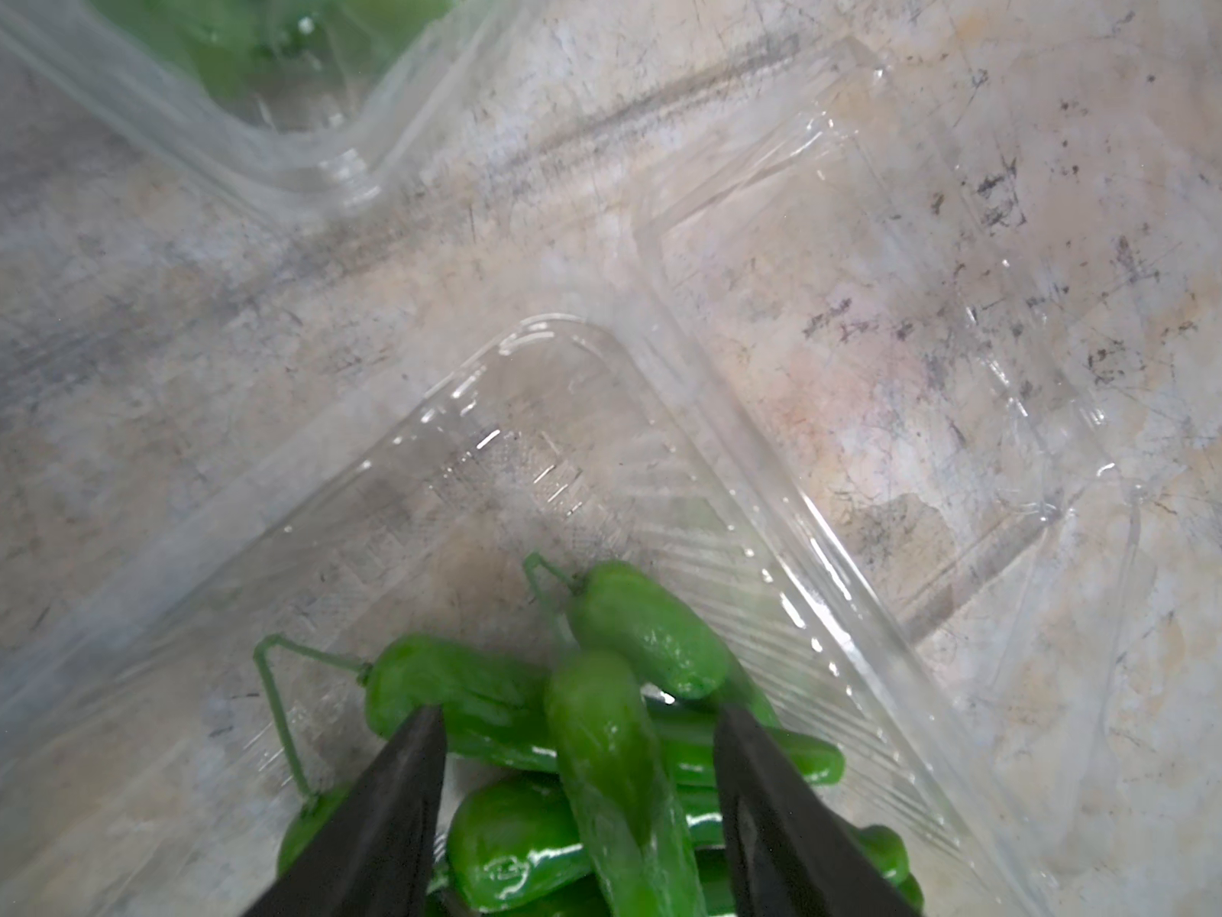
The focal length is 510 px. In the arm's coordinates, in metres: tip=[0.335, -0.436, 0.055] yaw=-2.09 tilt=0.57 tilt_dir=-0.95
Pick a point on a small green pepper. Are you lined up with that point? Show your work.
Small green pepper: at (613, 775)
Going straight down, the gripper lands at: (584, 738)
Gap right in the image ≈ 0.005 m
Gap up in the image ≈ -0.006 m
Image right, in the arm's axes = (cos(yaw), sin(yaw)) = (cos(-2.09), sin(-2.09)) = (-0.496, -0.868)
Image up, in the arm's axes = (-sin(yaw), cos(yaw)) = (0.868, -0.496)
Move = gap right · image right + gap up · image up = 0.005 · (-0.496, -0.868) + (-0.006) · (0.868, -0.496) = (-0.008, -0.001) m
New position = tip + move = (0.335, -0.436) + (-0.008, -0.001) = (0.327, -0.437) m
Length of the move = √((-0.008)² + (-0.001)²) = 0.008 m
Lined up (within 0.02 m)? 0.008 < 0.02, so yes
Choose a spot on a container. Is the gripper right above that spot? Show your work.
Container: at (94, 791)
Going straight down, the gripper lands at: (584, 738)
Gap right in the image ≈ -0.098 m
Gap up in the image ≈ -0.017 m
Image right, in the arm's axes = (cos(yaw), sin(yaw)) = (cos(-2.09), sin(-2.09)) = (-0.496, -0.868)
Image up, in the arm's axes = (-sin(yaw), cos(yaw)) = (0.868, -0.496)
Move = gap right · image right + gap up · image up = -0.098 · (-0.496, -0.868) + (-0.017) · (0.868, -0.496) = (0.034, 0.093) m
New position = tip + move = (0.335, -0.436) + (0.034, 0.093) = (0.369, -0.343) m
Length of the move = √(0.034² + 0.093²) = 0.099 m
Lined up (within 0.02 m)? 0.099 ≥ 0.02, so no
